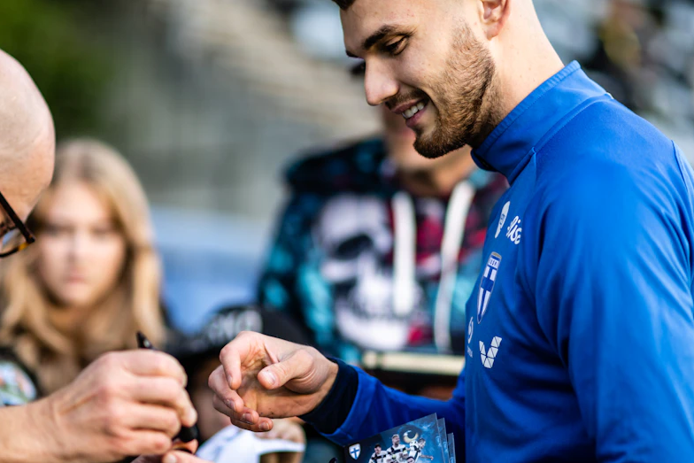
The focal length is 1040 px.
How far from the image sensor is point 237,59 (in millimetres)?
11514

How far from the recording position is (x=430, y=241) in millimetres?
4410

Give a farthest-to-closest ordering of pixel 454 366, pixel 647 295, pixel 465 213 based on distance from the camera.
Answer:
pixel 465 213 > pixel 454 366 > pixel 647 295

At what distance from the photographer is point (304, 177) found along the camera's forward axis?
4682 millimetres

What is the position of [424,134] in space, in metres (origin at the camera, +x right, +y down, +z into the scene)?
(0.18, -0.23, 2.42)

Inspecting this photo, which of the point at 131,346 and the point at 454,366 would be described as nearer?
the point at 454,366

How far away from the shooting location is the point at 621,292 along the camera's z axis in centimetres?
186

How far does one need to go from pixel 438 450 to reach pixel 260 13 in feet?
34.9

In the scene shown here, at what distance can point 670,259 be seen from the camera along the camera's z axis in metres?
1.93

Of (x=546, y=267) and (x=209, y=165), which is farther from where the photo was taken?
(x=209, y=165)

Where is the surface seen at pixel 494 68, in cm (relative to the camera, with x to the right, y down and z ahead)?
(33, -37, 233)

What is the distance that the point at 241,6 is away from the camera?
12.2m

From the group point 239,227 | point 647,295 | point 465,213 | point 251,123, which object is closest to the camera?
point 647,295

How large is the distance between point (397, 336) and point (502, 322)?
2.13 meters

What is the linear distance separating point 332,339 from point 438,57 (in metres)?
2.18

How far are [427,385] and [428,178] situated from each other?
1079mm

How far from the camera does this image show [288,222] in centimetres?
464

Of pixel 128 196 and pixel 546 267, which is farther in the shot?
pixel 128 196

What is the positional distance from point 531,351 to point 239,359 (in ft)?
2.06

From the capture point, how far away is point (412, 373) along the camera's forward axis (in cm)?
370

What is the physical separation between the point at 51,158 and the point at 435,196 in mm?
1961

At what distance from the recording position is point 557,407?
2.09 m

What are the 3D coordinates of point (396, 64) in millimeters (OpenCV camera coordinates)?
(112, -382, 2373)
